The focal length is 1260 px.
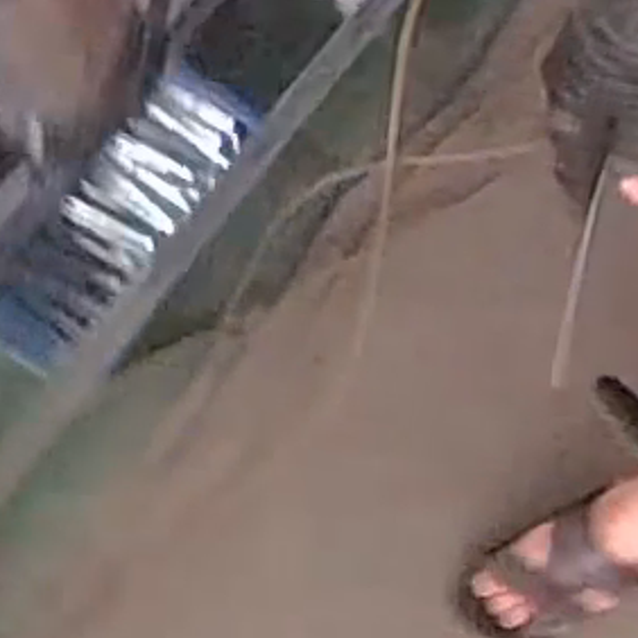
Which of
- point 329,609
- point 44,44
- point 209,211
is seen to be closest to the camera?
point 44,44

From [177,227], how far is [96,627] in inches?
16.79

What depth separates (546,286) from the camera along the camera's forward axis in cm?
142.0

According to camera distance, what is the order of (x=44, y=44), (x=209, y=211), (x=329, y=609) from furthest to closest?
1. (x=209, y=211)
2. (x=329, y=609)
3. (x=44, y=44)

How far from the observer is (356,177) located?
1.418 metres

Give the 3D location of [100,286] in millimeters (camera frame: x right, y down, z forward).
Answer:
(-231, -35, 1332)

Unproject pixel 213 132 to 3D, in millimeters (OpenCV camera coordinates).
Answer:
(-116, -206, 1381)

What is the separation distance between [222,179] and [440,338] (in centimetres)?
29.7

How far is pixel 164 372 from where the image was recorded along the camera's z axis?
1342 millimetres

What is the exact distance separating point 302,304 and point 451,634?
1.245 ft

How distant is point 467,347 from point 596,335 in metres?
0.141

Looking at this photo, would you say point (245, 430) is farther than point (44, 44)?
Yes

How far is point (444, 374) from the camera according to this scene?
4.572ft

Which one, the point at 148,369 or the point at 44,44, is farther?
the point at 148,369

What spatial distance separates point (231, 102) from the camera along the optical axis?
1.390 metres

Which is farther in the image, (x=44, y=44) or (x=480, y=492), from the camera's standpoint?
(x=480, y=492)

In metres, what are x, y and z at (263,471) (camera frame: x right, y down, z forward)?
(-0.057, 0.157, 1.324)

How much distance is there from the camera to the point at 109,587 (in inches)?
47.46

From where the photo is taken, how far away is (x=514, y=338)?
4.618 ft

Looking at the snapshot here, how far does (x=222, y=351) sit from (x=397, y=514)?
251 millimetres

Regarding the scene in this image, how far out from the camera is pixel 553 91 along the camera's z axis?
65.5cm

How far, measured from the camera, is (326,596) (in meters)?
1.258

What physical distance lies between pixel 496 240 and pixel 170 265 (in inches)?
14.55
